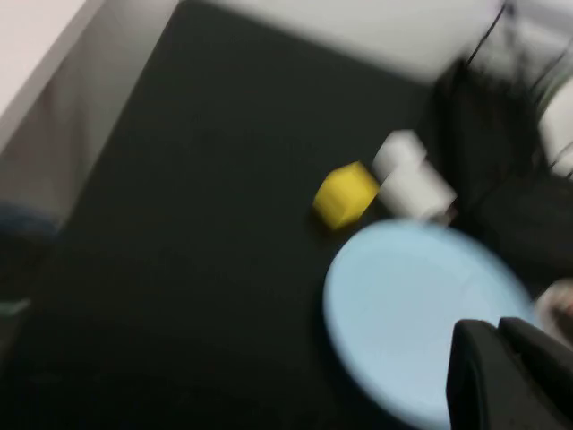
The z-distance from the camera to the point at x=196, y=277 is 44.5 centimeters.
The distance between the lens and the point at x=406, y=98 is 69.7 centimeters.
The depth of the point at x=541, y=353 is 9.4 centimeters.
